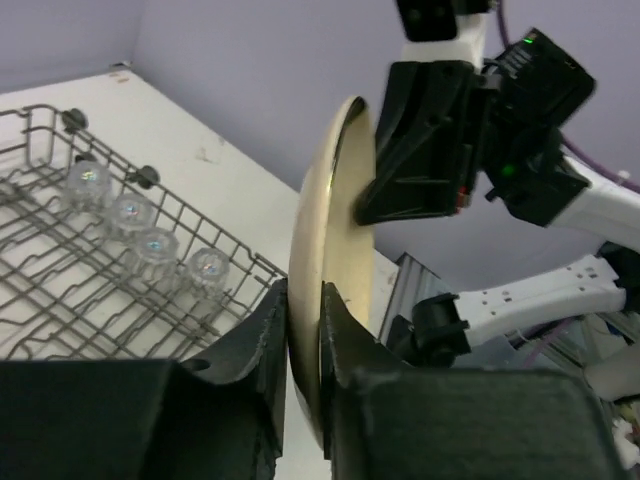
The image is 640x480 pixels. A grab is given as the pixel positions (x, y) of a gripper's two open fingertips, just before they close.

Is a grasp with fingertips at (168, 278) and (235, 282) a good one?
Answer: Yes

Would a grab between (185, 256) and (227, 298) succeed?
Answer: Yes

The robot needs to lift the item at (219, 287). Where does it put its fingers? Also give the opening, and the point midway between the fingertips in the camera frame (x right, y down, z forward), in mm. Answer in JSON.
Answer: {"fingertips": [[177, 264], [231, 290]], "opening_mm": 74, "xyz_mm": [-154, 43, 491]}

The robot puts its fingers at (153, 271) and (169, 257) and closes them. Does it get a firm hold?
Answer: No

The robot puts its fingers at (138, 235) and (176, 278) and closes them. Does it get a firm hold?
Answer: No

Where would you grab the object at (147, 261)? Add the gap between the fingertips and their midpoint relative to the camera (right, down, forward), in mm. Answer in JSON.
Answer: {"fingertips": [[134, 283], [184, 246]], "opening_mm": 88, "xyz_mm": [-201, 26, 473]}

